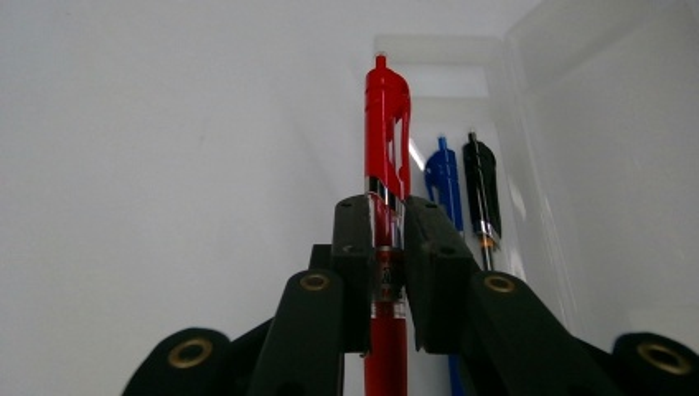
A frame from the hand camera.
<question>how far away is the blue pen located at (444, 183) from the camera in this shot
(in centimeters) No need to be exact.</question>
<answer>Looks like 17 cm.</answer>
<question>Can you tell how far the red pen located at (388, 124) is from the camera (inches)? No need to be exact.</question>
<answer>Roughly 5 in from the viewpoint.</answer>
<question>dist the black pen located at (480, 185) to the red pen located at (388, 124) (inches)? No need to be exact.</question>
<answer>3 in or so.</answer>
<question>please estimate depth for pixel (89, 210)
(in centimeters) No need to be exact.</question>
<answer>That's 17 cm.</answer>
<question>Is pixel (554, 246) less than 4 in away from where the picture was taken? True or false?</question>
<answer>false</answer>
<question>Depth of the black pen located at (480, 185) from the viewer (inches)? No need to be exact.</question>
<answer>The camera is 7 in from the black pen located at (480, 185).</answer>
